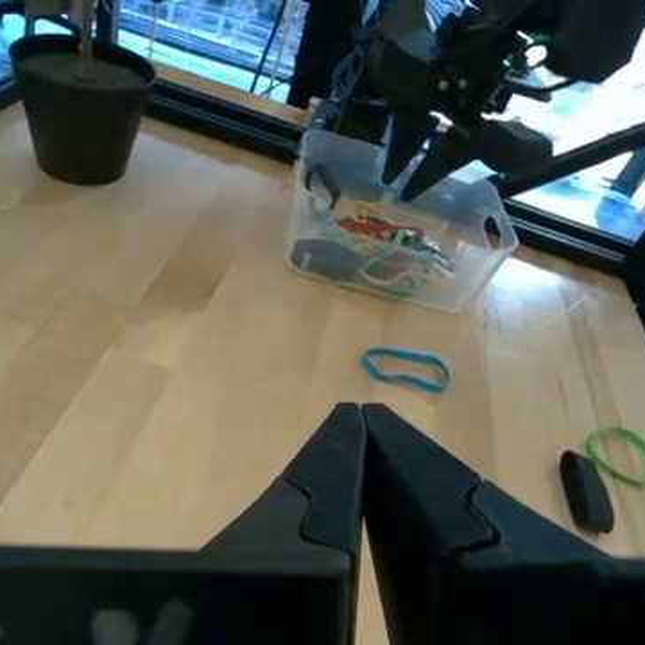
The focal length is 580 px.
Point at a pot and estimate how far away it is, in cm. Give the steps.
Pixel: (83, 111)
Endpoints: (57, 178), (85, 51)
Size in pixels = √((85 - 57)² + (178 - 51)²) = 130 px
Physical size ≈ 11.4 cm
Depth = focal length × physical size / size in pixels = 580 × 11.4 / 130 = 50.9 cm
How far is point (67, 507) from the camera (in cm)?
31.0
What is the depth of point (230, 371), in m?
0.415
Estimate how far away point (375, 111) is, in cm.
62.5
